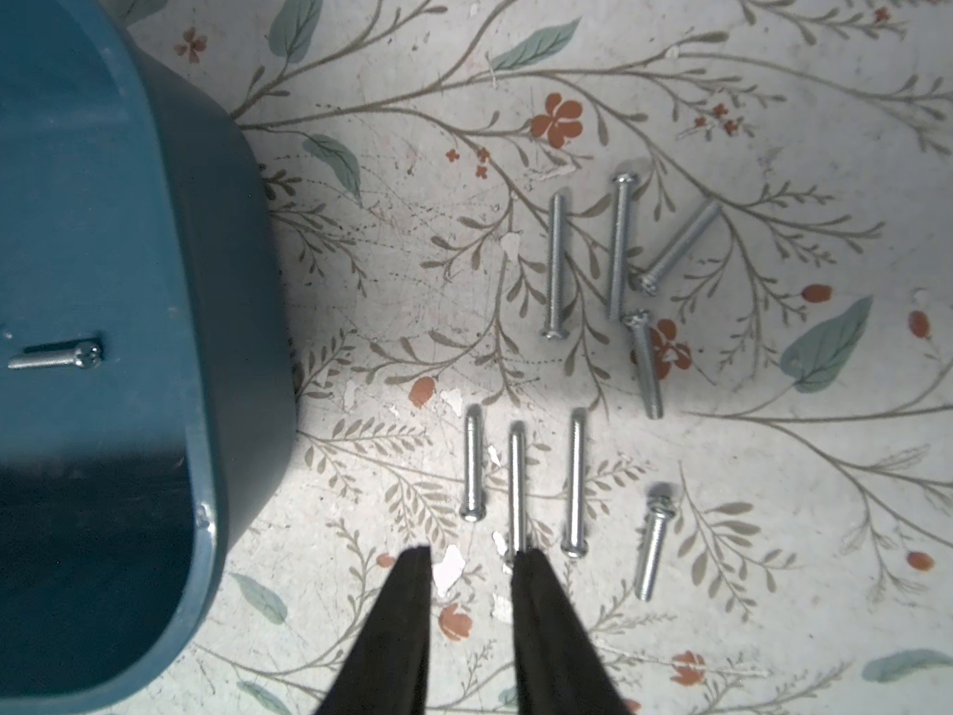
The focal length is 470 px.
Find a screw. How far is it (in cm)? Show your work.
Location: (646, 282)
Opposite edges: (642, 291), (715, 198)
Apparent size = √((715 - 642)² + (291 - 198)²) = 118 px
Physical size ≈ 3.5 cm
Depth = focal length · physical size / apparent size = 470 · 3.5 / 118 = 13.9 cm
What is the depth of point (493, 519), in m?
0.164
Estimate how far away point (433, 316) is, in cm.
15.9
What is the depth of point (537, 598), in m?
0.077
